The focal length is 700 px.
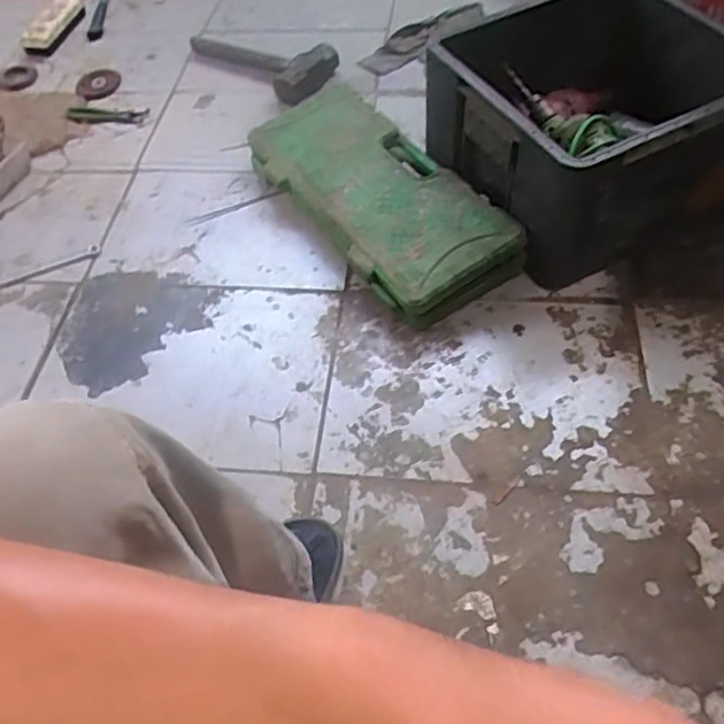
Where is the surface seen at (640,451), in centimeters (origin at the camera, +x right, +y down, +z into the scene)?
(32.6, 10.4, 81.3)

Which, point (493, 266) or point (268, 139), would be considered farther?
point (268, 139)

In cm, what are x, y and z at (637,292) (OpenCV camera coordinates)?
(37.9, -9.6, 95.7)

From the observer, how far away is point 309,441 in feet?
2.83

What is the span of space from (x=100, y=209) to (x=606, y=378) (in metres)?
0.83

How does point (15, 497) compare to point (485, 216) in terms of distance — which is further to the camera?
point (485, 216)

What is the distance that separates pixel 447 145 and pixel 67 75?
2.605ft

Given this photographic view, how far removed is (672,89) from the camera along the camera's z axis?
3.528 ft

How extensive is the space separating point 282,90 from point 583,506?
0.92 m

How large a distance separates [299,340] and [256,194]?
12.57 inches

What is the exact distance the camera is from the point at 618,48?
103.0 centimetres

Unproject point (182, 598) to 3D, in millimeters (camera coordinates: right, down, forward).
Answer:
(-56, 73, 216)

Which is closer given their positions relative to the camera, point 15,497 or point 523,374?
point 15,497

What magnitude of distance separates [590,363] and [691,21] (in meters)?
0.54

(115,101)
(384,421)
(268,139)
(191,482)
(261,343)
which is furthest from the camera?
(115,101)

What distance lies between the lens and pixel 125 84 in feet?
4.62

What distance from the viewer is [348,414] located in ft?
2.89

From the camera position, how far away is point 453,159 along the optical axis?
1.06 meters

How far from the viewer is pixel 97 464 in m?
0.29

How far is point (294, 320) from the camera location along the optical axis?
988 millimetres

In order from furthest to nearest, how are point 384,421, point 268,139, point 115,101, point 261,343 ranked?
1. point 115,101
2. point 268,139
3. point 261,343
4. point 384,421

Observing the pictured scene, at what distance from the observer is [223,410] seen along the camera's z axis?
2.954 ft

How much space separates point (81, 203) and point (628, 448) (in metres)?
0.93
